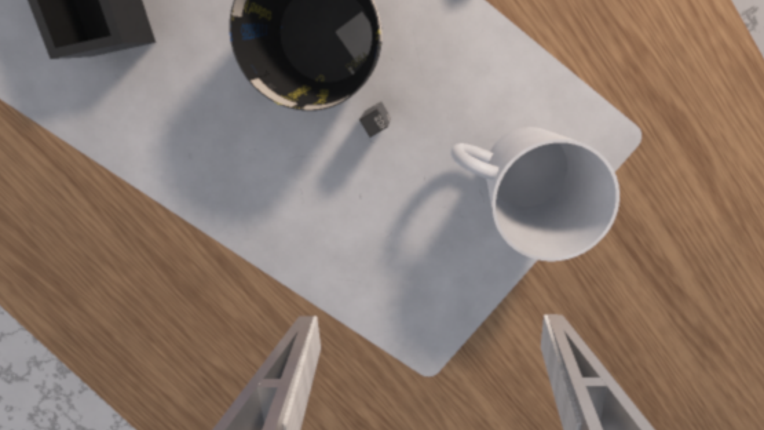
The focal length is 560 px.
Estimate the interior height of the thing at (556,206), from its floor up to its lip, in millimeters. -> 97
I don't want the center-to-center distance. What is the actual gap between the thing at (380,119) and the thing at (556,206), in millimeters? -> 49
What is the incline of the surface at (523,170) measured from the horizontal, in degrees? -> 0
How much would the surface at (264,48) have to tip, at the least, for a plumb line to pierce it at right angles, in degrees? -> 80
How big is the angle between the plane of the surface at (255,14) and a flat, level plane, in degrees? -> 84
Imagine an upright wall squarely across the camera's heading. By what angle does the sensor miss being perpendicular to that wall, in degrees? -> 18
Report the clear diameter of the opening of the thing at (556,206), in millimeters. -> 81
